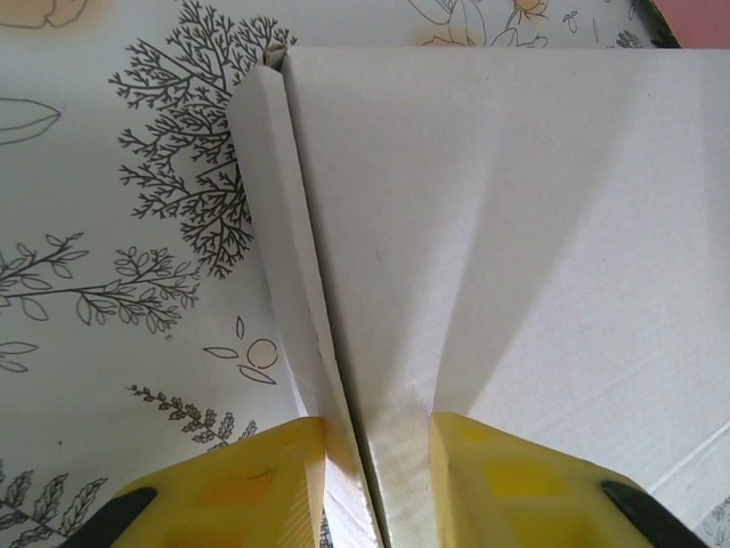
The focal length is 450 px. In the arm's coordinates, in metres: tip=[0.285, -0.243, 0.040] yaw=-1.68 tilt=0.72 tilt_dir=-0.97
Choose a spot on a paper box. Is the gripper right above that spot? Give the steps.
Paper box: at (503, 217)
Going straight down, the gripper lands at: (377, 437)
Error right in the picture ≈ 0.029 m
Error up in the picture ≈ 0.046 m
Picture right, in the arm's axes = (cos(yaw), sin(yaw)) = (cos(-1.68), sin(-1.68)) = (-0.109, -0.994)
Picture up, in the arm's axes = (-sin(yaw), cos(yaw)) = (0.994, -0.109)
Move = error right × picture right + error up × picture up = 0.029 × (-0.109, -0.994) + 0.046 × (0.994, -0.109) = (0.043, -0.034) m
New position = tip + move = (0.285, -0.243) + (0.043, -0.034) = (0.328, -0.277) m
Length of the move = √(0.043² + (-0.034)²) = 0.055 m
Lined up (within 0.02 m)? 0.055 ≥ 0.02, so no
